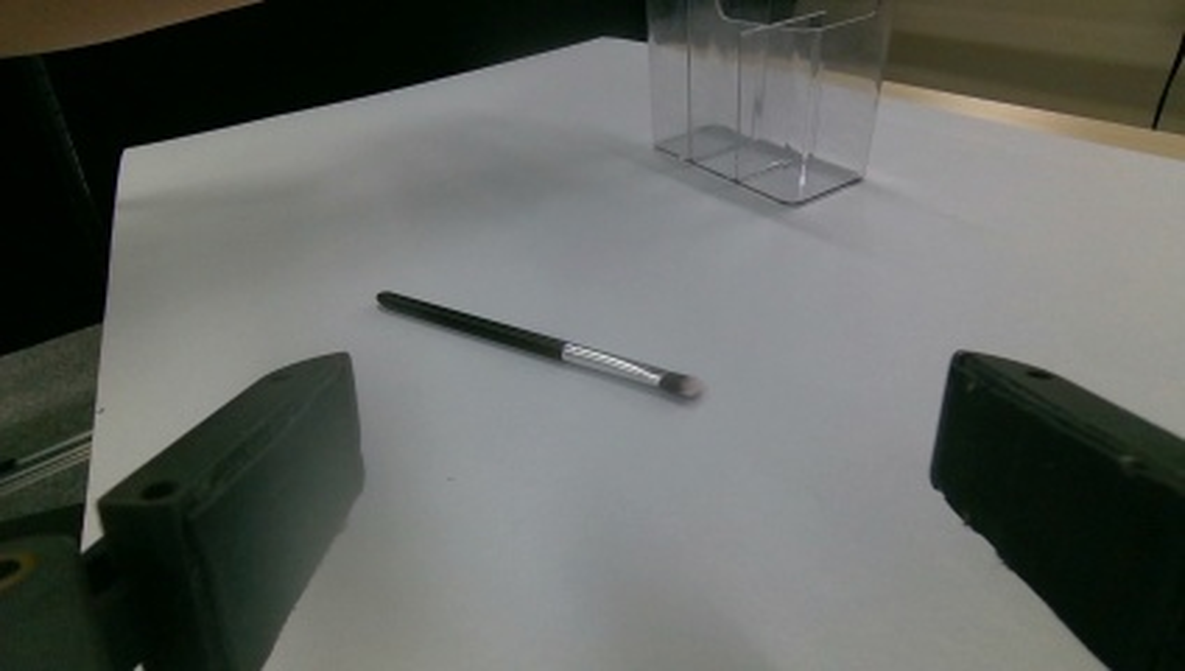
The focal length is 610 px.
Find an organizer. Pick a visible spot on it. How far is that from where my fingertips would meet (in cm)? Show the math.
Where the fingertips would meet: pixel (639, 370), depth ~ 11.2 cm
Organizer: pixel (767, 68), depth ~ 28.7 cm
Ahead = object depth - fingertip depth = 28.7 - 11.2 = 17.5 cm
Right of the fingertips ~ 7.4 cm
Down from the fingertips ~ -13.3 cm
Total distance = sqrt(ahead**2 + right**2 + down**2) = sqrt(17.5**2 + 7.4**2 + (-13.3)**2) = 23.2 cm
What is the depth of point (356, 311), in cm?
27.5
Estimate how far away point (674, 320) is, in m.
0.246
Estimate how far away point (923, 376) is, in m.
0.206
